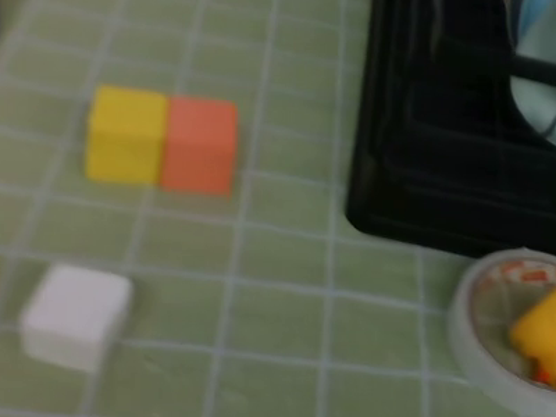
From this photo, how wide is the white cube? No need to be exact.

0.04 meters.

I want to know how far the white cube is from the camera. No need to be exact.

0.36 meters.

